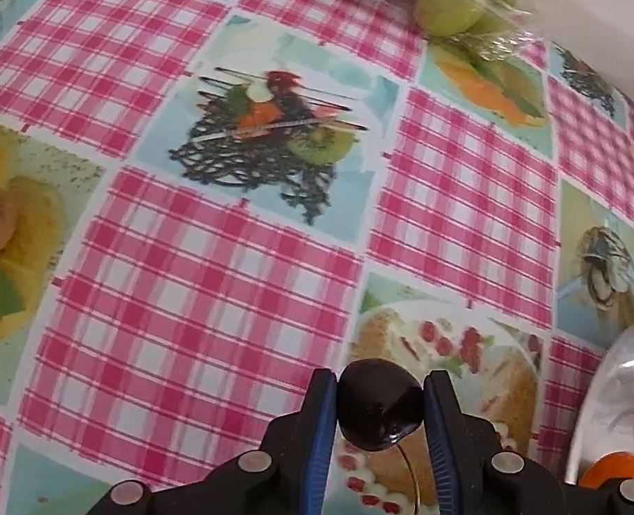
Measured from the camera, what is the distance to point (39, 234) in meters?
0.162

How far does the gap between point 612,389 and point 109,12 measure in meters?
0.404

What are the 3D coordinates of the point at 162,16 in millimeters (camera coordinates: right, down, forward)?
(-99, -145, 218)

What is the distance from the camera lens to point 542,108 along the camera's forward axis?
298 mm

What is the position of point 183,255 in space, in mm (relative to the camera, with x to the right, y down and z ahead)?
(-58, -1, 180)

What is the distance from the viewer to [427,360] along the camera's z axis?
196 mm

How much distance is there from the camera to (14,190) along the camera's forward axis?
164 millimetres

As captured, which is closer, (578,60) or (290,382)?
(290,382)

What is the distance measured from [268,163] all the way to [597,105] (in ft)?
1.139

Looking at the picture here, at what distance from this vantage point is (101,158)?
0.598 feet

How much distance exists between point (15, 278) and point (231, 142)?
123 millimetres

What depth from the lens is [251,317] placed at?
0.180 meters

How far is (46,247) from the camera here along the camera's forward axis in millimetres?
162

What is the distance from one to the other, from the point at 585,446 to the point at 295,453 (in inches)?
8.58

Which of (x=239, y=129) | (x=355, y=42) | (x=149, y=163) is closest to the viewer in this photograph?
(x=149, y=163)

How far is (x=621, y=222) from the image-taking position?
0.281m

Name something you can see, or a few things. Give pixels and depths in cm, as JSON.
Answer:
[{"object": "dark cherry", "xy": [379, 405], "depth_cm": 11.6}, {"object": "checked tablecloth", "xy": [202, 281], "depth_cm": 17.9}]

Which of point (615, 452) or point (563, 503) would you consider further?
point (615, 452)
